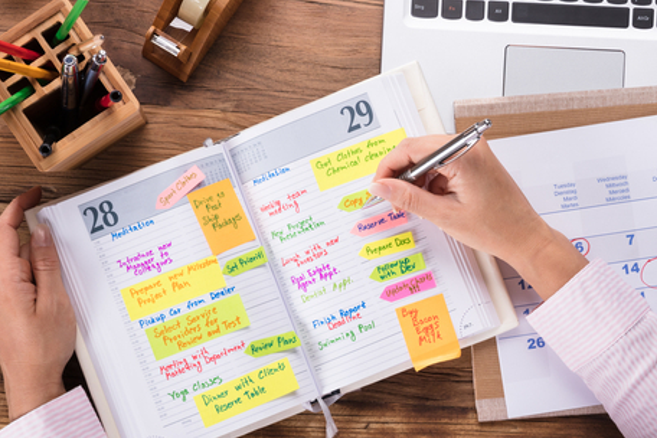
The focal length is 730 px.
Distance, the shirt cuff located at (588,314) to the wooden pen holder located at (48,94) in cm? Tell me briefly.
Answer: 42.6 centimeters or so.
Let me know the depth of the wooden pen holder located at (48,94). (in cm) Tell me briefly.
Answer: Depth: 52.5 centimeters.
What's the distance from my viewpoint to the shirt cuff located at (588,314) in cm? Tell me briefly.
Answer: Close to 55.8 centimeters.
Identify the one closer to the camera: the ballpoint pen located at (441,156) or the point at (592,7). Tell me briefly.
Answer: the ballpoint pen located at (441,156)
